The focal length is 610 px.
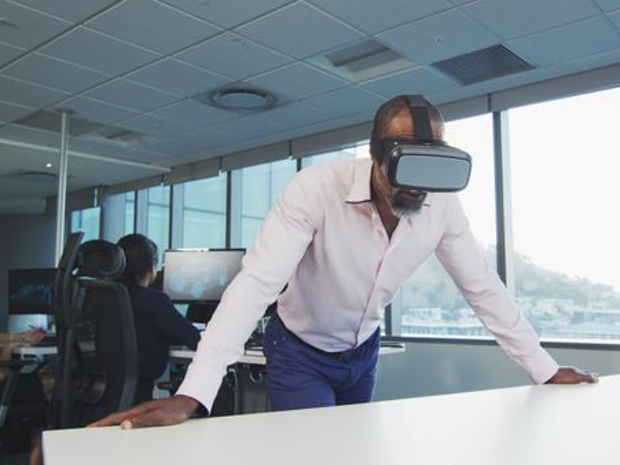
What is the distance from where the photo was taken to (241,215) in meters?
6.94

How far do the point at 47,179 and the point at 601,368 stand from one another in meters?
6.99

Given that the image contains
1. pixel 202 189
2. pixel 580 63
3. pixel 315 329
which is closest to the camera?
pixel 315 329

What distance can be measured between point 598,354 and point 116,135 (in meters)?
4.70

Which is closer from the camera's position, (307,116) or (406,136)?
(406,136)

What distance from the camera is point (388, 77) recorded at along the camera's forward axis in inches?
167

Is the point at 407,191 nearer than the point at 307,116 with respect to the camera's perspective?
Yes

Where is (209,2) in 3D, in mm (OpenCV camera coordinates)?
(-518, -1199, 3241)

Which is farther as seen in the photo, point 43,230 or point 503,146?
point 43,230

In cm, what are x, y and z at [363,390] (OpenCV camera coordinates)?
(15, 43, 166)

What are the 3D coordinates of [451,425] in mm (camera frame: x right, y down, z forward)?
(216, 295, 921)

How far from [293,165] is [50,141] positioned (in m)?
2.39

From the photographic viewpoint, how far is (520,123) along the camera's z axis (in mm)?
4574

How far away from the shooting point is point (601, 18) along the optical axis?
3267 mm

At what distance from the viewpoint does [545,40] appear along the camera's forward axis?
3.57 m

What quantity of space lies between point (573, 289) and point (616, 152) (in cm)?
100

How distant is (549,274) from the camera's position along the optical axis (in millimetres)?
4370

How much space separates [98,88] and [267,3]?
1.94 meters

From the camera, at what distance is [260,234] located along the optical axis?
1.34 meters

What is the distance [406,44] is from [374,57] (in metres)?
0.38

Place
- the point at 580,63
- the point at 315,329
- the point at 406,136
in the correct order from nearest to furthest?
the point at 406,136, the point at 315,329, the point at 580,63

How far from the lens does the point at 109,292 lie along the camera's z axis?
91.7 inches

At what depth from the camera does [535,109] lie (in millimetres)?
4489
